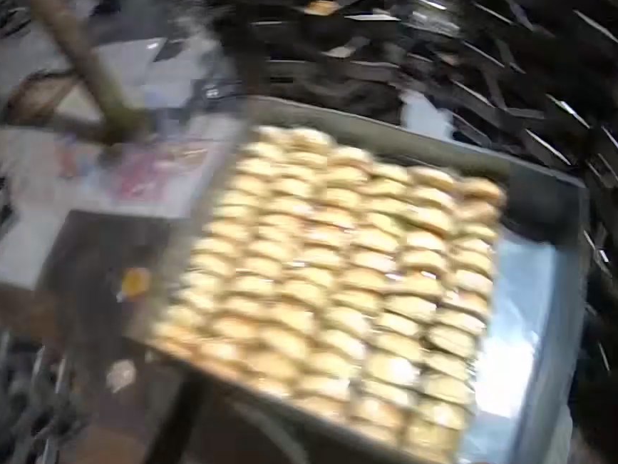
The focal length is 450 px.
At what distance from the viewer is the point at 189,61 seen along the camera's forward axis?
2146 mm

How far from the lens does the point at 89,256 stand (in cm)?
153.4

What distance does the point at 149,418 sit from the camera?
1.198 meters

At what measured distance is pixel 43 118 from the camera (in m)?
2.143

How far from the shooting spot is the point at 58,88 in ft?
7.168

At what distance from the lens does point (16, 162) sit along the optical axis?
1.783 meters

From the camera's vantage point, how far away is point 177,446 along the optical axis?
115.5 centimetres

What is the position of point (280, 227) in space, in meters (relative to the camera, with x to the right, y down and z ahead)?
(-0.050, -0.007, 0.789)

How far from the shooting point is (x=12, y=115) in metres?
2.150

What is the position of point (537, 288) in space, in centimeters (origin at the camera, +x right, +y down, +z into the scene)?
(43.8, 9.2, 75.2)

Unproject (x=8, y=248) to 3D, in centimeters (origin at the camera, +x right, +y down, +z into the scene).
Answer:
(-124.9, 5.3, 156.0)

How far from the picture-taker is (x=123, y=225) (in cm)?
162.1
